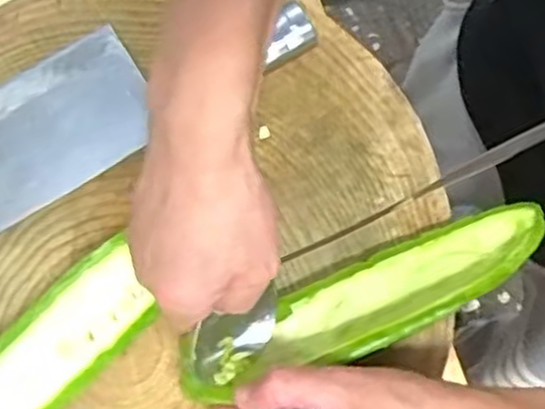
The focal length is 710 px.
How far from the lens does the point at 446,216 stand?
0.466 m

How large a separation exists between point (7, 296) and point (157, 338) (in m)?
0.101

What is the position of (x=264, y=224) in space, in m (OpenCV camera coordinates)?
(-0.004, 0.010, 0.351)

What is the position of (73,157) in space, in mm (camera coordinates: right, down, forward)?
(-134, -32, 476)

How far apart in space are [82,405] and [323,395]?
0.158 m

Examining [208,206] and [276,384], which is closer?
[208,206]

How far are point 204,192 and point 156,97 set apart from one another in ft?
0.164

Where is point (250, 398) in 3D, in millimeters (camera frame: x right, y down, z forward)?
(-12, 105, 395)

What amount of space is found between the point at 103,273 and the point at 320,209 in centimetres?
14.7

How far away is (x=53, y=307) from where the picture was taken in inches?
16.77

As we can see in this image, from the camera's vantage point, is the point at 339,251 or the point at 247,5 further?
the point at 339,251

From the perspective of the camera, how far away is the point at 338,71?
496 mm

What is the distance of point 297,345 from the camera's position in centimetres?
44.1

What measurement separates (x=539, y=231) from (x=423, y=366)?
0.358 ft

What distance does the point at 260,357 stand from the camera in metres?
0.438

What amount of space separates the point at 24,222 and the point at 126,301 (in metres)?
0.094

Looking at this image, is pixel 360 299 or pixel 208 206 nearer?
pixel 208 206

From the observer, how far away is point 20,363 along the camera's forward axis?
41.8 centimetres

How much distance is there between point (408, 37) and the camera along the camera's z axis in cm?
150.3

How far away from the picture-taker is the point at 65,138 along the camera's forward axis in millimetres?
479

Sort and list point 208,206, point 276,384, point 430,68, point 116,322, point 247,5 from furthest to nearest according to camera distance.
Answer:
point 430,68 → point 116,322 → point 276,384 → point 208,206 → point 247,5

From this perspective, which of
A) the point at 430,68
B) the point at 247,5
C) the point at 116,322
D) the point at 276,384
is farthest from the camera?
the point at 430,68

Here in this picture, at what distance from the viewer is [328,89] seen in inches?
19.51
